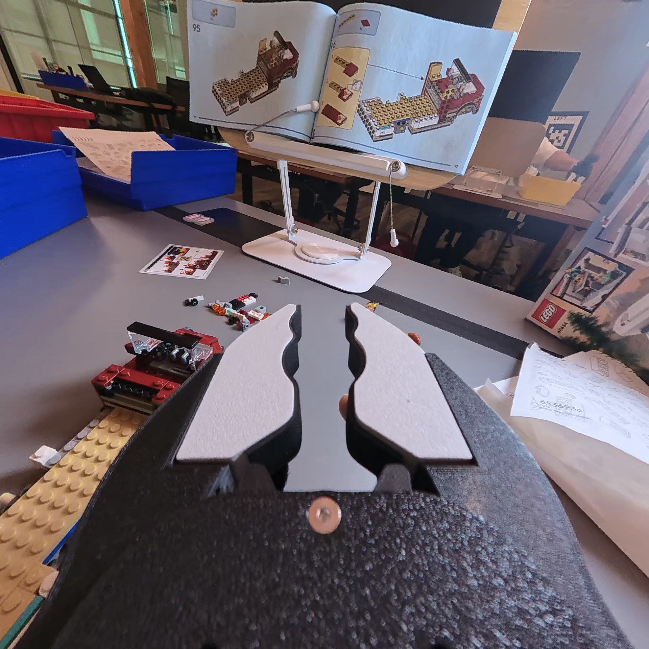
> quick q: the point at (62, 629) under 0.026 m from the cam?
No
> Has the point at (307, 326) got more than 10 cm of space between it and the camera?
Yes
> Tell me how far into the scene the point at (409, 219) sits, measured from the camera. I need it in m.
3.51 m
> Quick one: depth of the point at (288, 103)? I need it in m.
0.32 m
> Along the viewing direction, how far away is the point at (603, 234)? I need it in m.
0.31 m
